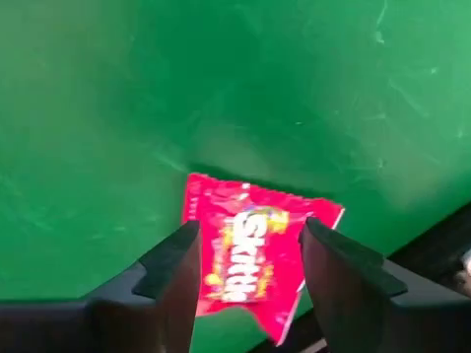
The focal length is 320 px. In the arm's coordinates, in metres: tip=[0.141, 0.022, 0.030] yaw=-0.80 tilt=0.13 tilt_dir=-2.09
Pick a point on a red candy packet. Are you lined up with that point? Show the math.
Red candy packet: pixel (247, 250)
Where the gripper would land: (248, 192)
Offset right in the image ≈ 0.000 m
Offset up in the image ≈ -0.026 m
Image right, in the arm's axes = (cos(yaw), sin(yaw)) = (cos(-0.80), sin(-0.80)) = (0.697, -0.717)
Image up, in the arm's axes = (-sin(yaw), cos(yaw)) = (0.717, 0.697)
Move = offset right × image right + offset up × image up = 0.000 × (0.697, -0.717) + (-0.026) × (0.717, 0.697) = (-0.019, -0.018) m
Goal = tip + move = (0.141, 0.022) + (-0.019, -0.018) = (0.122, 0.004) m
Distance to move = √((-0.019)² + (-0.018)²) = 0.026 m
Lined up (within 0.02 m)? 0.026 ≥ 0.02, so no
